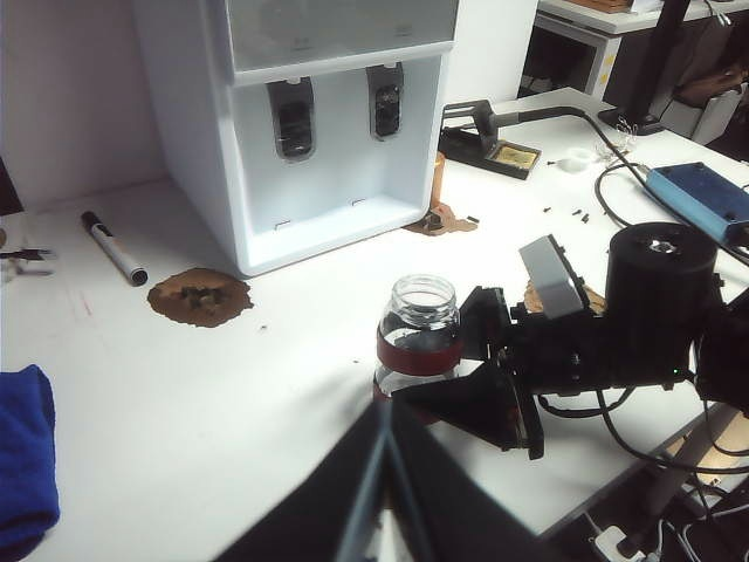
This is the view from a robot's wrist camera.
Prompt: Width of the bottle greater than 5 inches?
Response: no

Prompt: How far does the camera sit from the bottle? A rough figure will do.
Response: Measured from the camera, the bottle is 15 inches away.

